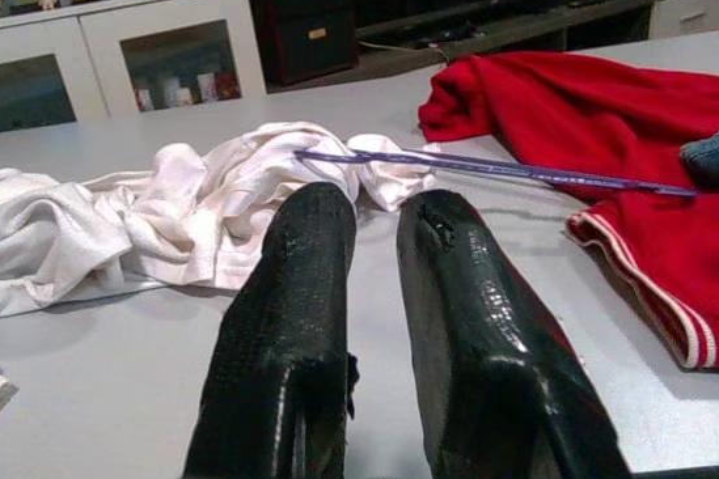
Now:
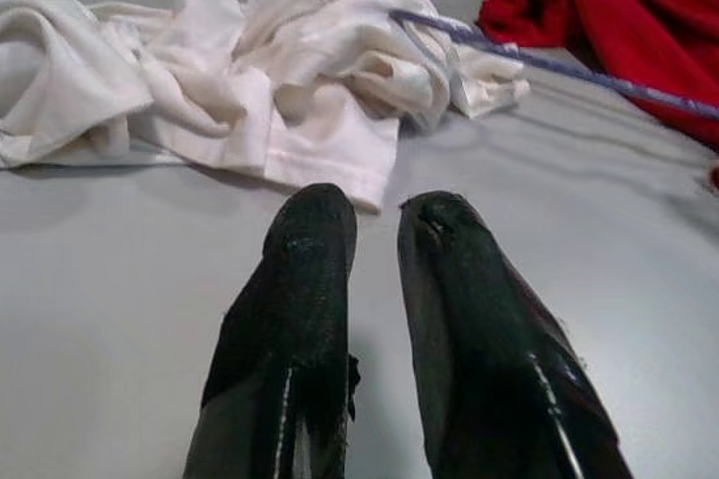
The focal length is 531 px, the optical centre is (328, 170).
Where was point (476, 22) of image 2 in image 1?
[418, 125]
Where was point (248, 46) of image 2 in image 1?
[209, 189]
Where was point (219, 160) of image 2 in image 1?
[183, 279]
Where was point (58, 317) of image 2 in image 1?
[68, 404]
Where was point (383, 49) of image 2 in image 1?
[292, 179]
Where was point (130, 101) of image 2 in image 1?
[113, 249]
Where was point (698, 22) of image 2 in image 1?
[587, 96]
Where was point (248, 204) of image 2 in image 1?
[206, 309]
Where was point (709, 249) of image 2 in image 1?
[549, 287]
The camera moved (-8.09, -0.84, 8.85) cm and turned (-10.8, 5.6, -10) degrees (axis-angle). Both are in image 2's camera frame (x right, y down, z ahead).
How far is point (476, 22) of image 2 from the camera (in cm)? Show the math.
Match in image 1: (418, 125)
Lens distortion: small
Without the rotation = (418, 125) rotated by (10.8, -5.6, 10) degrees = (383, 35)
Shift in x = 383 - 476 = -93 px
Pixels from centre = 383 - 328 = 55 px
Depth = (focal length * move right - pixels from centre * move ahead) / shift = (531 * (-8.09) - 55 * 8.85) / (-93) = (-4295.79 - 486.75) / (-93) = -4782.54 / (-93) = 51.4 cm
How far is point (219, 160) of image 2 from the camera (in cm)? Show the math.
Match in image 1: (183, 279)
Lens distortion: small
Without the rotation = (183, 279) rotated by (10.8, -5.6, 10) degrees = (120, 148)
Shift in x = 120 - 219 = -99 px
Pixels from centre = 120 - 328 = -208 px
Depth = (focal length * move right - pixels from centre * move ahead) / shift = (531 * (-8.09) - (-208) * 8.85) / (-99) = (-4295.79 - (-1840.8)) / (-99) = -2454.99 / (-99) = 24.8 cm
